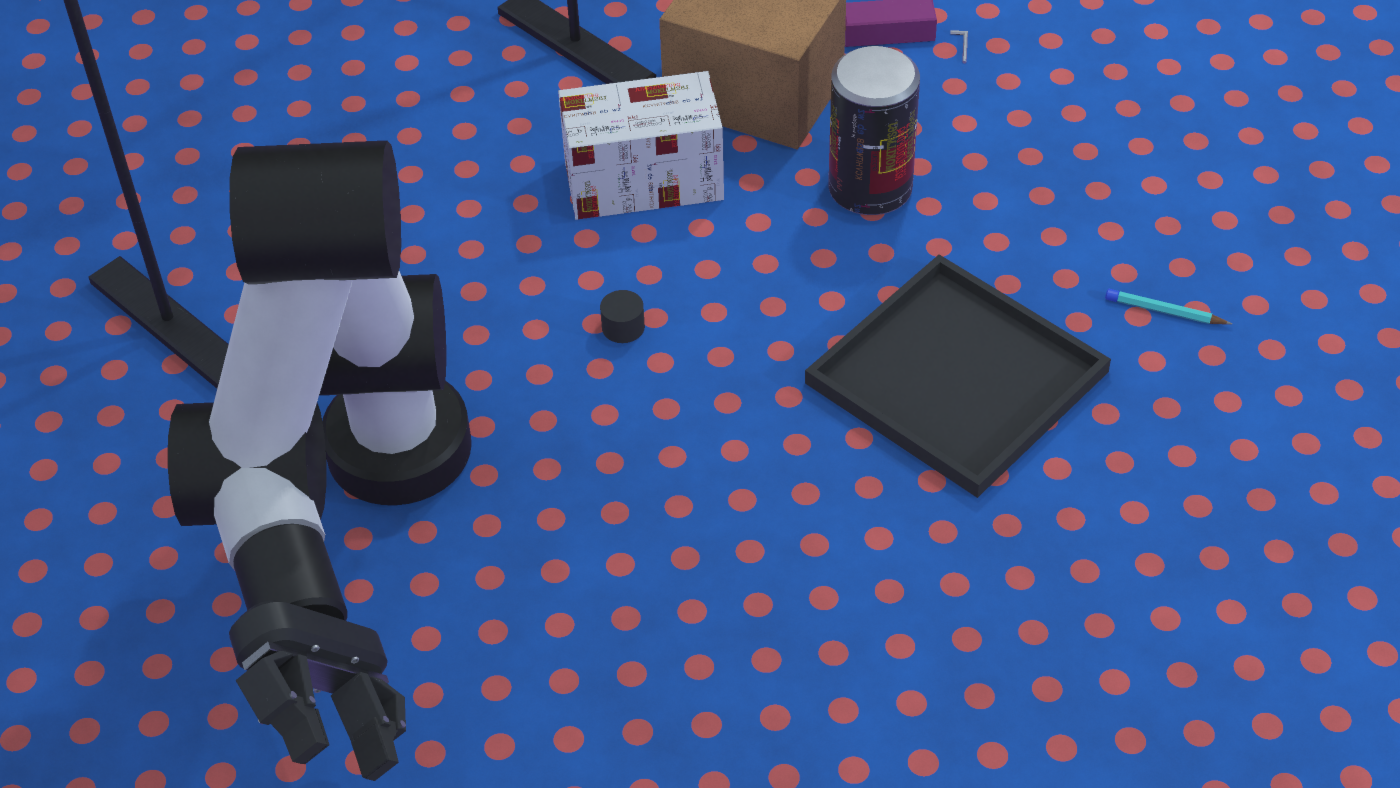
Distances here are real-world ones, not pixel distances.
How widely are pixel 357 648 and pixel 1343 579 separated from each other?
662 mm

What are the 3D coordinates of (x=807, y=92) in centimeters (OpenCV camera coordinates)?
(8.5, -23.8, 176.5)

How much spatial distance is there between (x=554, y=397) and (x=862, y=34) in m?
0.45

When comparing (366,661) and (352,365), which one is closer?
(366,661)

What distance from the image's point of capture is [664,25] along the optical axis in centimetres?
175.7

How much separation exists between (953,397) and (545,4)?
536 millimetres

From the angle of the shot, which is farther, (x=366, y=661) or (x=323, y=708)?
(x=323, y=708)

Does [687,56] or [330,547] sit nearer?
[330,547]

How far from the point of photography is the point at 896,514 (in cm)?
155.4

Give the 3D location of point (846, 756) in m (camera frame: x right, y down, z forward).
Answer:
(0.094, 0.232, 1.430)

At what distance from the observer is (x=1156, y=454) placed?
1583 millimetres

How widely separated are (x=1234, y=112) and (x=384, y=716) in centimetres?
88.7

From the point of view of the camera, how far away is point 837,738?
4.721 feet

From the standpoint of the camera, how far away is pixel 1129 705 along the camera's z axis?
1.45m

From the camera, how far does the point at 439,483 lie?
5.134 ft

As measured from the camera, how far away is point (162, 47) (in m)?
1.89

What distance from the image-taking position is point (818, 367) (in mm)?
1623
